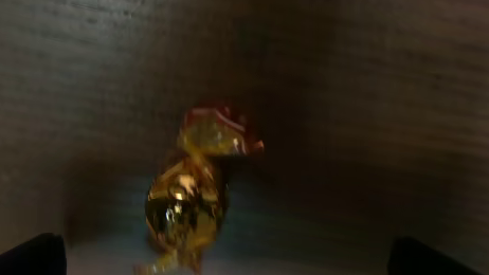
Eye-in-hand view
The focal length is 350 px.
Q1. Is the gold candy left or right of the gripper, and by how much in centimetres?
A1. 1.0 left

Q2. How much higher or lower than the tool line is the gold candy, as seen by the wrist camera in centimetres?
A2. 2.0 up

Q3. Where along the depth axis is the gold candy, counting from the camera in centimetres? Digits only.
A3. 8.2

